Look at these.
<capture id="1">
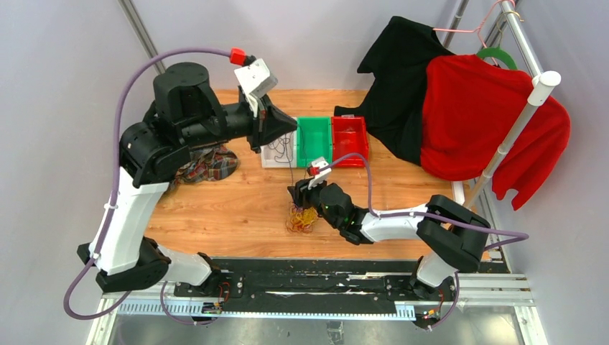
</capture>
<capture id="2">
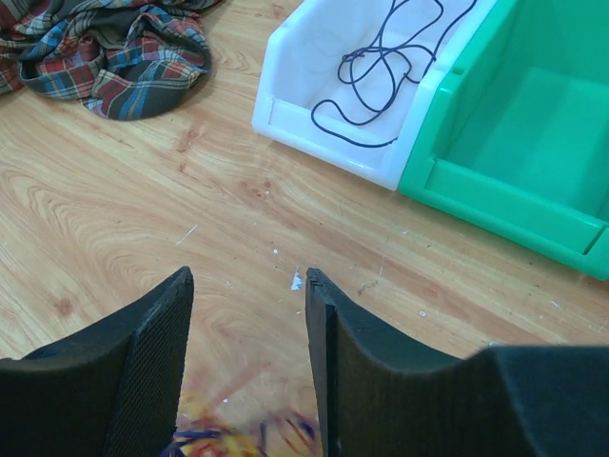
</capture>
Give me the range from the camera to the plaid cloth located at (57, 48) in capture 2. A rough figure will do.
~15 inches
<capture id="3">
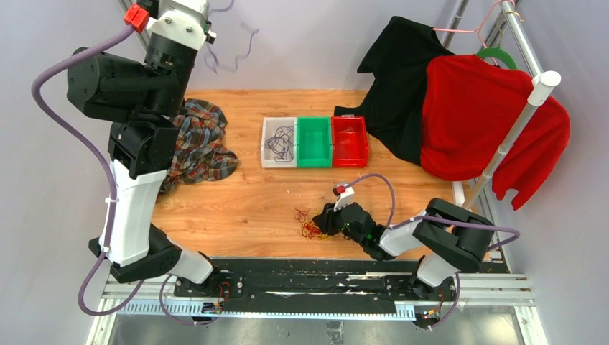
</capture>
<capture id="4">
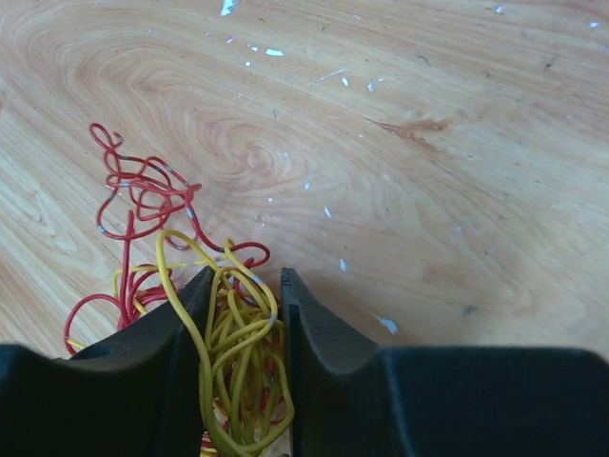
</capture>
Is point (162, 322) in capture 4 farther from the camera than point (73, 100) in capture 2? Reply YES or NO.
NO
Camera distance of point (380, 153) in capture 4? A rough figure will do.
~6 inches
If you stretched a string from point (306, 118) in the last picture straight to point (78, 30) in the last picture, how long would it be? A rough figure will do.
~7 inches
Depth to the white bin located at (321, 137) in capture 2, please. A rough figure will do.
~11 inches
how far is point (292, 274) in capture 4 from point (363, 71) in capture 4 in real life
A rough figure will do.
~3 inches
